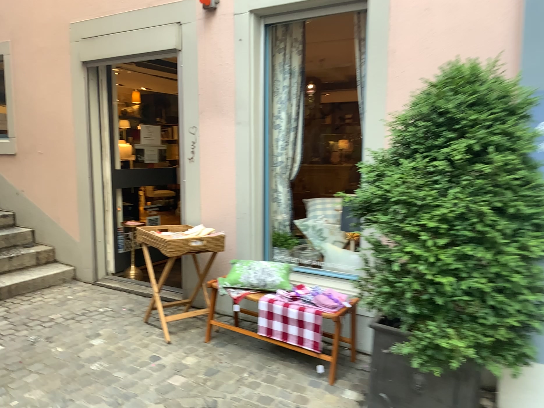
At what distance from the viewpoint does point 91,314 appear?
150 inches

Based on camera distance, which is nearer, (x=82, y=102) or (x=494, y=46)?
(x=494, y=46)

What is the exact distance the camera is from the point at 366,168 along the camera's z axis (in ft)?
7.94

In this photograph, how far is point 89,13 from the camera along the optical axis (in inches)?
178

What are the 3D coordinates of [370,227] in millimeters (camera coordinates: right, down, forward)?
(504, 119, 2386)

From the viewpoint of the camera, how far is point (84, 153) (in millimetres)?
4654

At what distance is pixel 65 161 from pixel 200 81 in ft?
6.83

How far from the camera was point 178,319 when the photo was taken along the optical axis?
11.8ft

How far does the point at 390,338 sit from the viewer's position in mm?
2455

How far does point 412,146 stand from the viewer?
7.10ft

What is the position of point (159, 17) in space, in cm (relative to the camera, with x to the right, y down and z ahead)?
(-97, -159, 396)

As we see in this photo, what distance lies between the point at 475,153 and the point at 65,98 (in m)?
4.18

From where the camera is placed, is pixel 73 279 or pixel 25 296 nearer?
pixel 25 296

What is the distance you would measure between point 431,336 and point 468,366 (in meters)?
0.38

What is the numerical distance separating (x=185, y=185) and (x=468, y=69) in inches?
101

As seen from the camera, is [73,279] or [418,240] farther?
[73,279]

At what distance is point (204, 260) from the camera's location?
13.0 feet

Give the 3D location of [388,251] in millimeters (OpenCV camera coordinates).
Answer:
(521, 212, 2098)

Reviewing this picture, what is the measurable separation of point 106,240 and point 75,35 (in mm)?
2043

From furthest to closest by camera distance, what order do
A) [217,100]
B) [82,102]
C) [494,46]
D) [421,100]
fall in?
[82,102] > [217,100] > [494,46] > [421,100]

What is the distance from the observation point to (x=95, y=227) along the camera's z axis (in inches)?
187

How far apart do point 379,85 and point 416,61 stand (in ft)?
0.93

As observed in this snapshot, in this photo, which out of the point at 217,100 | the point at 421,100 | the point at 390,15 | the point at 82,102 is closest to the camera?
the point at 421,100
